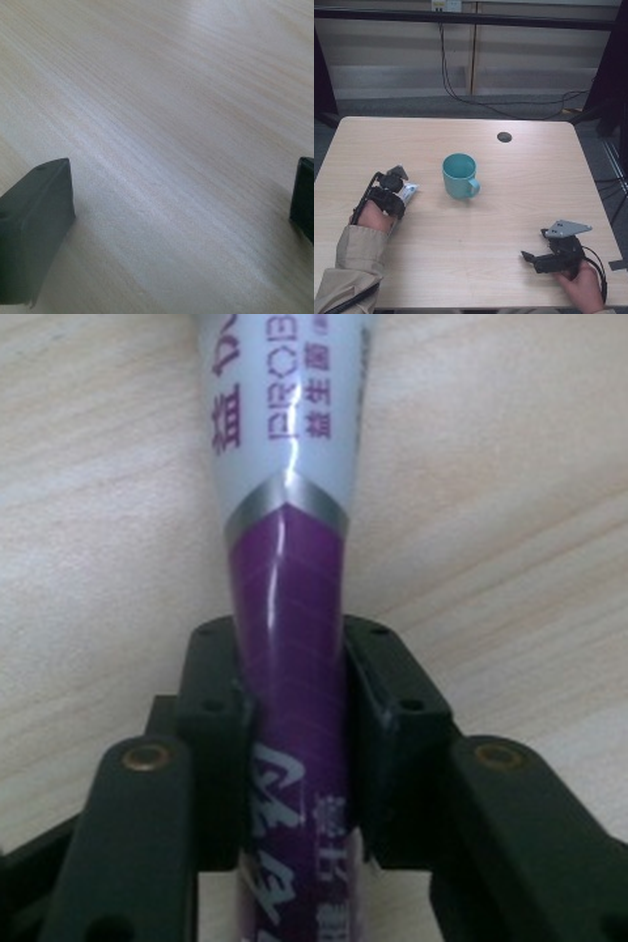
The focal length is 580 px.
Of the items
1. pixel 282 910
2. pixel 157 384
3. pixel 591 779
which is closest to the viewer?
pixel 282 910

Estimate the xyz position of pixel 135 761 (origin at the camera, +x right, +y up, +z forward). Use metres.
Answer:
(-0.022, -0.016, 0.068)

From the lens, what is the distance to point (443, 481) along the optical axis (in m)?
0.114

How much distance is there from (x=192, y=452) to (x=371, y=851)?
0.245 feet

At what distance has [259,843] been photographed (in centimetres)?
8.1

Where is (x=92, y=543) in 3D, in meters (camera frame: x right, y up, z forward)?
(-0.042, 0.016, 0.105)

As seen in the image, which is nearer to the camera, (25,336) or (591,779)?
(25,336)

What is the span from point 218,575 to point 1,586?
4.1 cm

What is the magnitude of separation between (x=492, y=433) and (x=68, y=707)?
96mm

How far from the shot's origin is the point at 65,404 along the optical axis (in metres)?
0.102

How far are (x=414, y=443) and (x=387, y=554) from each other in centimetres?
2.1

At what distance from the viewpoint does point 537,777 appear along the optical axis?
0.071 meters

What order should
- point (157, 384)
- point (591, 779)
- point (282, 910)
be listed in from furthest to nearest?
point (591, 779)
point (157, 384)
point (282, 910)

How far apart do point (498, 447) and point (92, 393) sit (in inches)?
3.00

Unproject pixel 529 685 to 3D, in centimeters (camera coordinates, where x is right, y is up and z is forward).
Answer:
(4.2, -1.1, 12.1)

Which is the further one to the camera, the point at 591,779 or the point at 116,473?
the point at 591,779

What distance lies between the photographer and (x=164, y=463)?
0.106 meters

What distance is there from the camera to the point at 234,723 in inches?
2.87

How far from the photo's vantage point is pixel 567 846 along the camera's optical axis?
6.0 cm

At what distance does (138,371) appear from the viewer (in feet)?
0.338

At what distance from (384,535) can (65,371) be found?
6.7 centimetres

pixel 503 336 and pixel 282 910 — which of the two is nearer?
pixel 282 910

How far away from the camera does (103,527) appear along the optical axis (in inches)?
4.13
